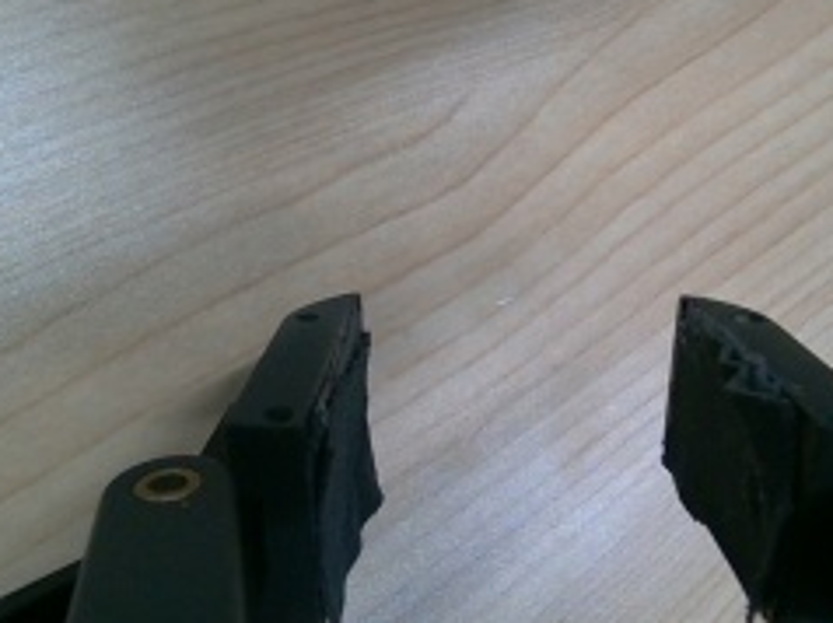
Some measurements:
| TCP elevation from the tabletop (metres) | 0.02 |
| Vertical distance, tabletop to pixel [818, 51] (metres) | 0.00 |
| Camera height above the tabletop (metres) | 0.12 |
